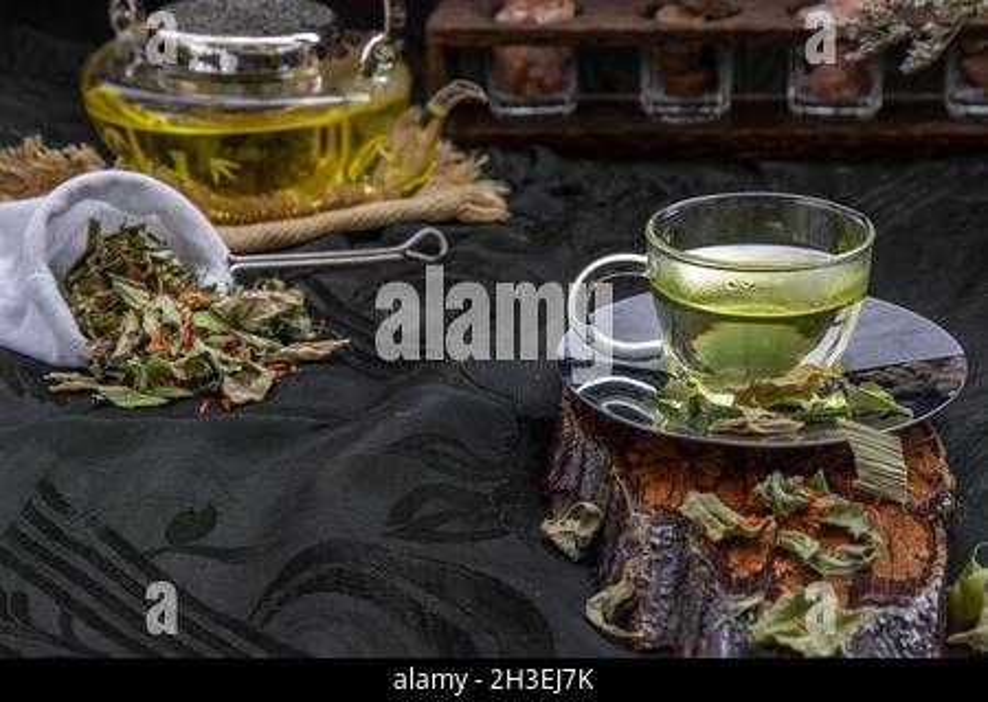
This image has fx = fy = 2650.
What length does the metal saucer have? Answer in metres. Answer in JSON. Answer: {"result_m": 0.138}
